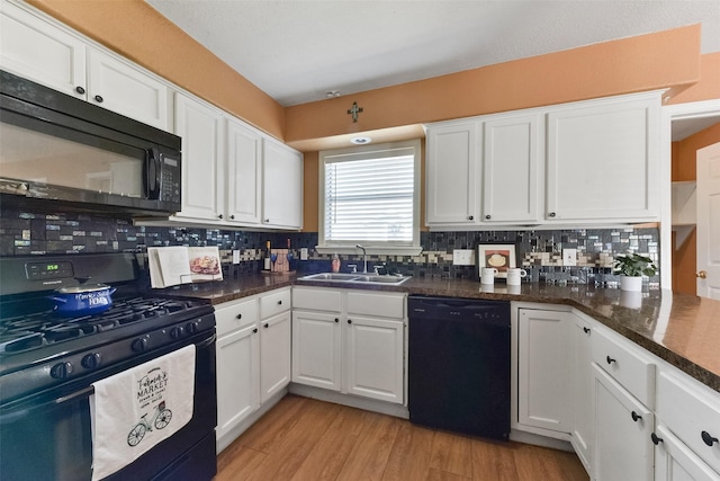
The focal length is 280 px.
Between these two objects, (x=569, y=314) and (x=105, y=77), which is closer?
(x=105, y=77)

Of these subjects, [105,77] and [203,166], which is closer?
[105,77]

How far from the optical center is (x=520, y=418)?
173 cm

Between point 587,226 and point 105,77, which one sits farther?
point 587,226

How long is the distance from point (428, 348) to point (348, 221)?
1.42 m

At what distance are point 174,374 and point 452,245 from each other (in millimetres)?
2053

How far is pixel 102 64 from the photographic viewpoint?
1.35 meters

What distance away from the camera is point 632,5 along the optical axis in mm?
1507

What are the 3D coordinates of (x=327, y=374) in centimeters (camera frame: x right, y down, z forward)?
(-24, 101, 214)

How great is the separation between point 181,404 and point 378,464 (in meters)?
1.09

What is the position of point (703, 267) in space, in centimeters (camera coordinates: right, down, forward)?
(288, 23, 238)

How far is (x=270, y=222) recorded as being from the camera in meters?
2.45

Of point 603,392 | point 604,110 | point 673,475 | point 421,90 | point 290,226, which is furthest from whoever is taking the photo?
point 290,226

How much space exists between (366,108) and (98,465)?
2511 mm

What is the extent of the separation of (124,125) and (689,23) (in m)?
3.09

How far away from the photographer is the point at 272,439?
179 centimetres

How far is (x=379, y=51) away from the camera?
1898 mm

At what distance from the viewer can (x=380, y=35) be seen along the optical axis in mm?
1750

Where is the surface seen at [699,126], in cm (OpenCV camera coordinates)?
(300, -101, 252)

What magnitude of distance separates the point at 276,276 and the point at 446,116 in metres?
1.87

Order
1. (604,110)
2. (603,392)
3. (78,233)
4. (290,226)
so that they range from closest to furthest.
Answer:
1. (603,392)
2. (78,233)
3. (604,110)
4. (290,226)

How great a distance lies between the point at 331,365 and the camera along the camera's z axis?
2.13 metres

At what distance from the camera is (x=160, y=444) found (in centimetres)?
119
